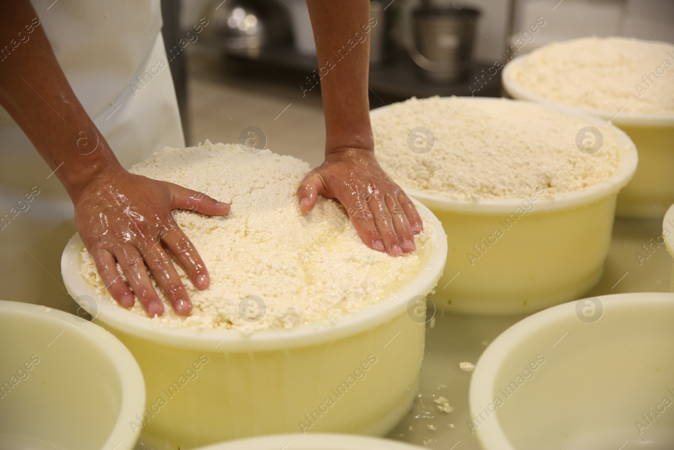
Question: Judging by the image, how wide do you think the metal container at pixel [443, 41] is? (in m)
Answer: 0.24

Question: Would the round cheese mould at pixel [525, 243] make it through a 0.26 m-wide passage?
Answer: No

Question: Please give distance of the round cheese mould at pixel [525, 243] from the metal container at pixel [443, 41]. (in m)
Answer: 1.55

